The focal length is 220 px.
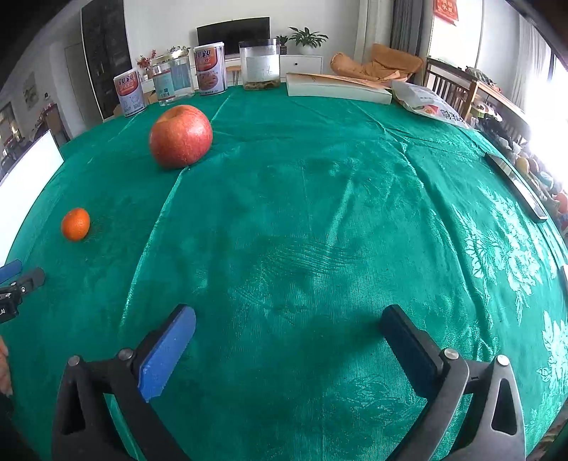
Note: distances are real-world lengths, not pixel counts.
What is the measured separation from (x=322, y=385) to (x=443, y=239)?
0.138 m

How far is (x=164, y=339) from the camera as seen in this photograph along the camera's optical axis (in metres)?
0.075

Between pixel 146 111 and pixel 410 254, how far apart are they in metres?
0.567

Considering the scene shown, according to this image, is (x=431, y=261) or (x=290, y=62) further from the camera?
(x=290, y=62)

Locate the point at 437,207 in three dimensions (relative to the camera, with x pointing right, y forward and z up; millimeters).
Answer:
(134, 161, 32)

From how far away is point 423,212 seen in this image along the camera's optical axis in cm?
15.7

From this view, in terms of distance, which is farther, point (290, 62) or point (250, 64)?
point (290, 62)

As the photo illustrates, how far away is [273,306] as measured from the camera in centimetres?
11.4

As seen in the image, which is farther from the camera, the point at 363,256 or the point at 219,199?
the point at 219,199

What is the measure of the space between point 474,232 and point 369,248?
117 mm

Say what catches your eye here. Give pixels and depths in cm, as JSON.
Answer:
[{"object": "tins", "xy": [209, 69], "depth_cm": 31.6}]

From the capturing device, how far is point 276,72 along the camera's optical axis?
347 mm

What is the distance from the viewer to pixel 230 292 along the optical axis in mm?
119

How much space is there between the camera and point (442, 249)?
0.443 feet

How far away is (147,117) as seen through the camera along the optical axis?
0.325 meters

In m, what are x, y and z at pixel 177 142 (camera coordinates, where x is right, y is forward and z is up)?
(-0.098, 0.162, 0.090)

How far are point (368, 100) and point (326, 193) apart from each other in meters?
0.317

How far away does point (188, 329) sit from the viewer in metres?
0.098
